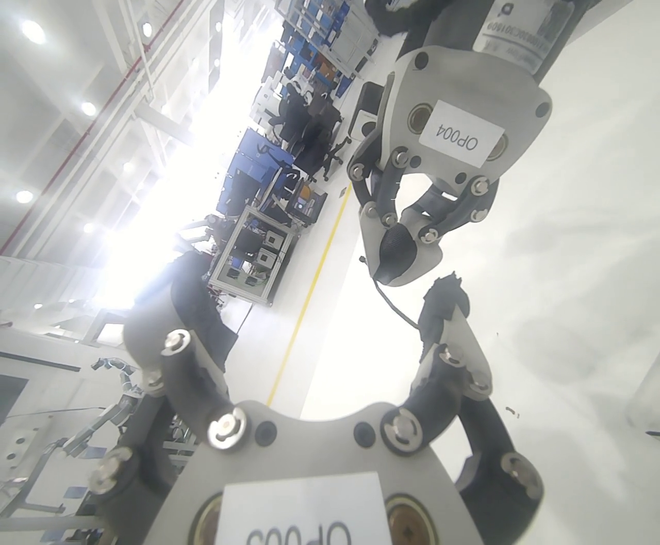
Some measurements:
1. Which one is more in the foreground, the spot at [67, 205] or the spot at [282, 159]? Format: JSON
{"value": "spot at [282, 159]"}
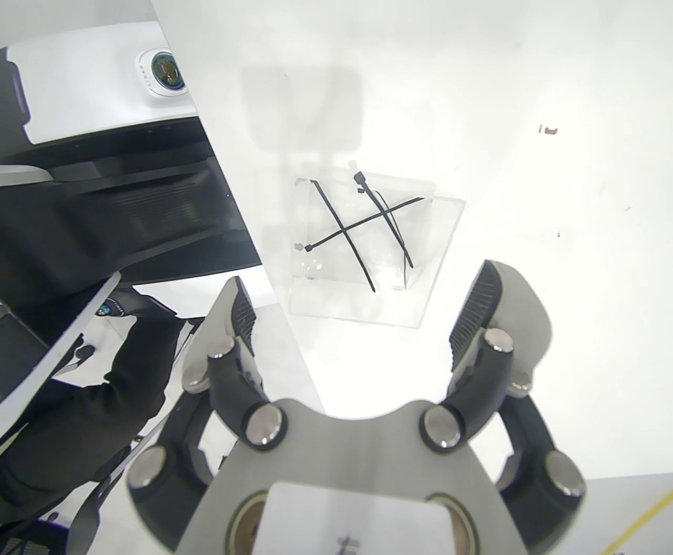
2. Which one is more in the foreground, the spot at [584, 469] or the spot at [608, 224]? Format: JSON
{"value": "spot at [608, 224]"}
